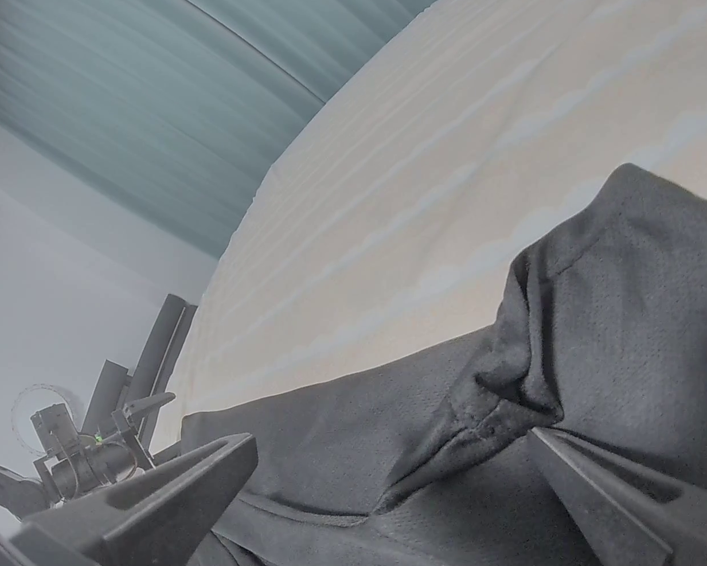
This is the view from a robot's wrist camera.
is point (512, 545) behind point (171, 68) depth-wise
a) Yes
b) No
b

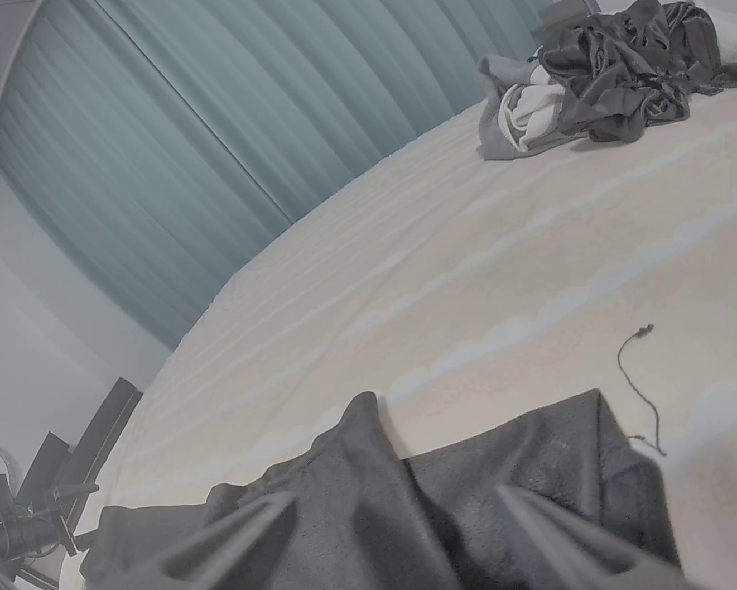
is point (337, 421) behind point (310, 208) depth-wise
a) No
b) Yes
a

